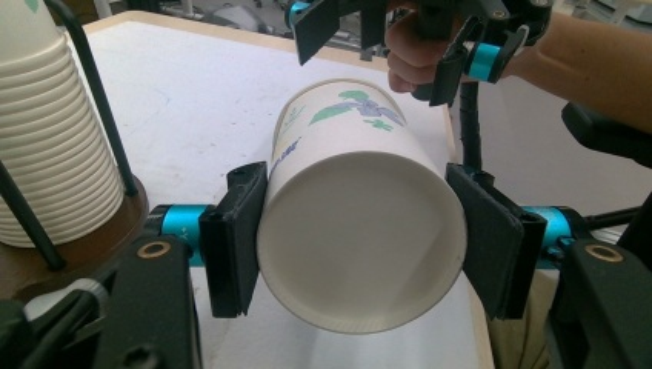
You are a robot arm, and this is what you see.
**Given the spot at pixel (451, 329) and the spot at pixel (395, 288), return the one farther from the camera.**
the spot at pixel (451, 329)

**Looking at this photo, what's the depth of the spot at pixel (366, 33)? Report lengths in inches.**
around 8.7 inches

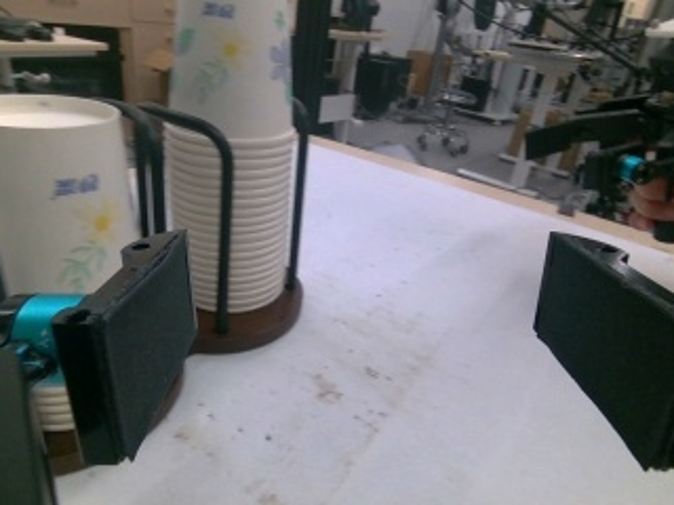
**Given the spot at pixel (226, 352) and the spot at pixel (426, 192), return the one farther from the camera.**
the spot at pixel (426, 192)

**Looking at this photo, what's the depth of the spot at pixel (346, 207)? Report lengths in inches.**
around 19.1 inches

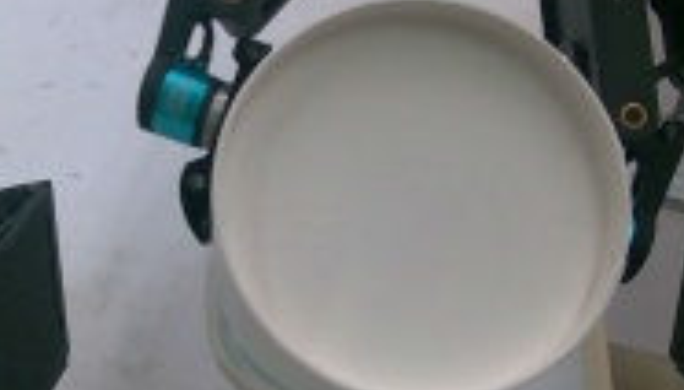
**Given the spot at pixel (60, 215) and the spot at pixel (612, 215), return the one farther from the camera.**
the spot at pixel (60, 215)

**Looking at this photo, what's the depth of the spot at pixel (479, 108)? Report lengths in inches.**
around 5.0 inches

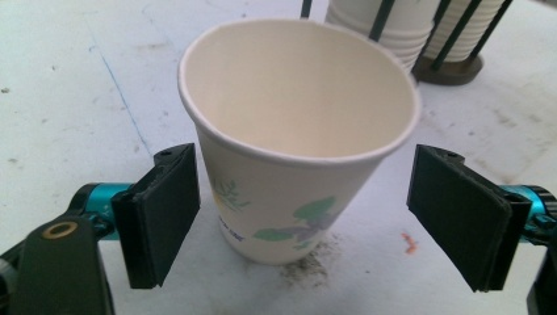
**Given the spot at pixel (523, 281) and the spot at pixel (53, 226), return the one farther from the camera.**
the spot at pixel (523, 281)

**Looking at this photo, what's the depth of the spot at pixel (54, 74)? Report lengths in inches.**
around 7.7 inches

